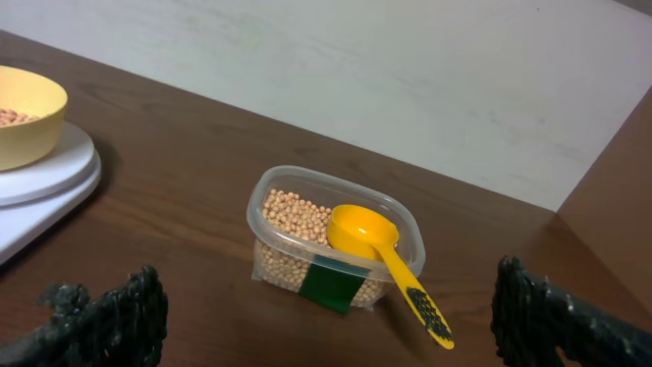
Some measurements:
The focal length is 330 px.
The left-right offset of the bowl seen at (33, 96) with respect to the end effector is 26.7 centimetres to the left.
Depth-wise, along the approach, the bowl seen at (33, 96) lies in front of the fingers by 23.2 centimetres.
Measured against the claw, the scale seen at (46, 187) lies left.
I need to move sideways to line up with the bright yellow scoop seen at (363, 234), and the move is 3.5 centimetres to the right.
The bright yellow scoop seen at (363, 234) is at a depth of 29.4 centimetres.
To point right at the bowl seen at (33, 96), the image-frame shift for the gripper is up.
Only counting the approach direction, the scale seen at (46, 187) is forward of the fingertip plane by 16.2 centimetres.
